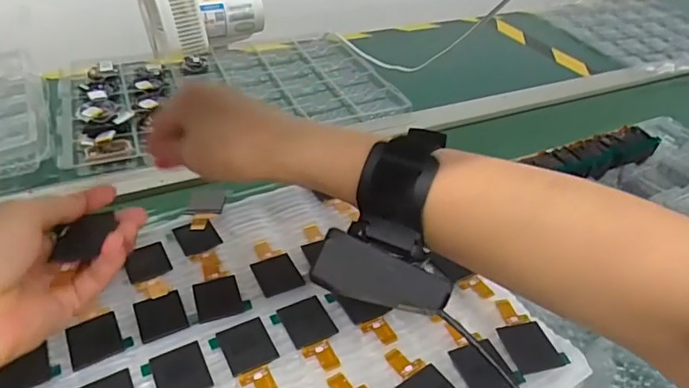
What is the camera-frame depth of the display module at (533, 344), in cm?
30.6
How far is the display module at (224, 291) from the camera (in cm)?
33.0
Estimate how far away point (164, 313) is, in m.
0.31
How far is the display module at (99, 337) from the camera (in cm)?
29.3
